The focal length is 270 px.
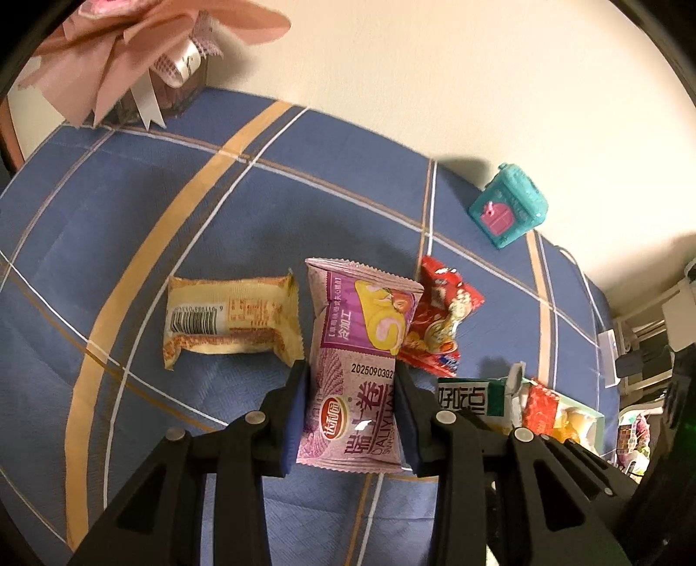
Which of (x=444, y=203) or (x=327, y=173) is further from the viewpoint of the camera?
(x=444, y=203)

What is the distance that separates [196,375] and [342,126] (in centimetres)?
33.4

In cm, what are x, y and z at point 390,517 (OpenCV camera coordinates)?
(3.4, 17.0, 15.5)

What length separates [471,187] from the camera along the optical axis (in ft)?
1.130

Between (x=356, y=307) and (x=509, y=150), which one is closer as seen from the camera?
(x=356, y=307)

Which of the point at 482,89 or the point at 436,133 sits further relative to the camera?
the point at 436,133

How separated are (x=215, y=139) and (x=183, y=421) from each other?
0.911 feet

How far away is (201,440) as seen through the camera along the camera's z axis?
0.067 meters

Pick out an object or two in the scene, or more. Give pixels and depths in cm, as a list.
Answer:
- blue checked tablecloth [130, 227]: 17.2 cm
- purple swiss-roll packet [356, 357]: 10.8 cm
- yellow cake packet [232, 320]: 14.3 cm

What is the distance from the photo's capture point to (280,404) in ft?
0.280

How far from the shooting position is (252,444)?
6.7 cm

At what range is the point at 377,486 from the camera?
0.164m

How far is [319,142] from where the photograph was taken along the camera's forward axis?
275 millimetres

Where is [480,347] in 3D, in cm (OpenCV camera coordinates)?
(13.1, 4.8, 23.7)

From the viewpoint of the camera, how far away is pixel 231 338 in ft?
0.477

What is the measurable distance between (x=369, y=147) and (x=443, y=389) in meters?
0.287

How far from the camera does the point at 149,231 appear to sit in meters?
0.177

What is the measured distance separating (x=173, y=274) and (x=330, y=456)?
0.554 feet
